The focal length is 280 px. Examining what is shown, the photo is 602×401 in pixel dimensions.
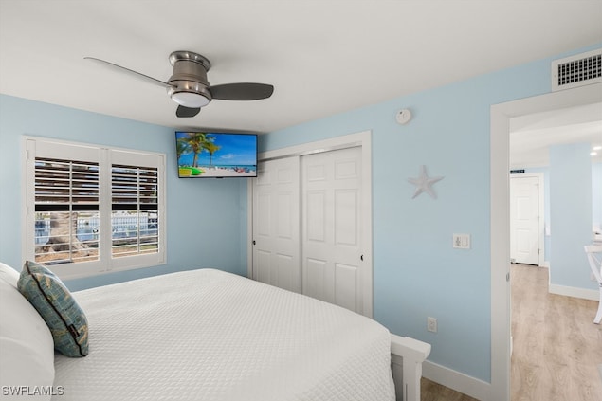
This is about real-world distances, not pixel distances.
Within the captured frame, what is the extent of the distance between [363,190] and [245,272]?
2.19 metres

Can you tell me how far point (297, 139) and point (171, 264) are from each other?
2057 millimetres

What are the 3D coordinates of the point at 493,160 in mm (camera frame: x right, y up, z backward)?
(1348, 279, -1958)

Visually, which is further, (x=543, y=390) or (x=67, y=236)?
(x=67, y=236)

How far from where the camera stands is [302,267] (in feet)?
10.8

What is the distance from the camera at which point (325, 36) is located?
1.53 meters

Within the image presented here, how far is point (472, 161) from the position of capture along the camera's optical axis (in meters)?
2.06

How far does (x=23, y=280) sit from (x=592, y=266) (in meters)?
5.23

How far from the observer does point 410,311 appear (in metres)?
2.37

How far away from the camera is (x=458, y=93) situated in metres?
2.13

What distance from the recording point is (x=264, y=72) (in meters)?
1.95

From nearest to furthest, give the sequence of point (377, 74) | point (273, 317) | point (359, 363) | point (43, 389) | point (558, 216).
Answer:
point (43, 389), point (359, 363), point (273, 317), point (377, 74), point (558, 216)

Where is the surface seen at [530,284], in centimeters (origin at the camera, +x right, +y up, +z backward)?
(387, -142, -472)

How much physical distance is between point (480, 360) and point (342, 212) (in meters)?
1.61

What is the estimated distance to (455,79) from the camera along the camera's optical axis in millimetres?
2078

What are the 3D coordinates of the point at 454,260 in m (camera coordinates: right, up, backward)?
(1.17, -0.46, -2.14)

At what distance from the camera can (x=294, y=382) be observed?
100 cm

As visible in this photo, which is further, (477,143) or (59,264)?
(59,264)

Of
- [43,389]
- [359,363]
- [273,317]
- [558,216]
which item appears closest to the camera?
[43,389]

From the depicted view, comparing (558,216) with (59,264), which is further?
(558,216)

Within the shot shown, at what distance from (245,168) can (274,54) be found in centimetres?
187

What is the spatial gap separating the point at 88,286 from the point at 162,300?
5.10ft

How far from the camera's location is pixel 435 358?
7.29 ft
